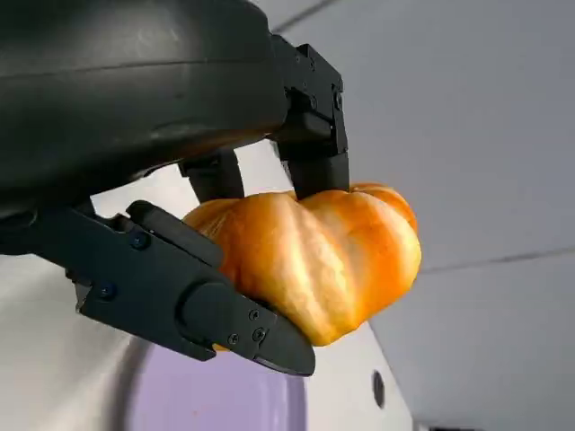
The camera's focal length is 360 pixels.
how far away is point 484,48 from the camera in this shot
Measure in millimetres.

340

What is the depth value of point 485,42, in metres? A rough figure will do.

0.34

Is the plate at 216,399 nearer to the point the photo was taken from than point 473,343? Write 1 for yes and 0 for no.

1

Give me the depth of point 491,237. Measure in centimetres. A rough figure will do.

42

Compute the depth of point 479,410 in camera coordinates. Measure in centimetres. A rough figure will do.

54

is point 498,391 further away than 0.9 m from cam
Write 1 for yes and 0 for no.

0

